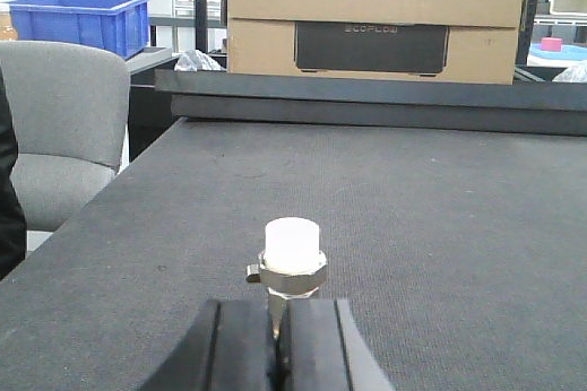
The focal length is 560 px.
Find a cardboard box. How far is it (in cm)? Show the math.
Position in the image: (376, 8)
Edge pixels: (224, 3), (521, 12)
Apparent span = √((521 - 224)² + (12 - 3)²) = 297 px
Physical span ≈ 52.2 cm
Distance = focal length · physical span / apparent span = 560 · 52.2 / 297 = 98.4 cm
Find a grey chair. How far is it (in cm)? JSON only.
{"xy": [59, 123], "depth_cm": 140.6}
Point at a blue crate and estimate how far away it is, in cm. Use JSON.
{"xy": [81, 19], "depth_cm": 180.4}
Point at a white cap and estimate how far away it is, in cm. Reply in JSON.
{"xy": [291, 259], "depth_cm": 35.0}
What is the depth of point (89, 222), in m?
0.547
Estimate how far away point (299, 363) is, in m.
0.084
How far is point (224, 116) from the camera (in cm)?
90.8
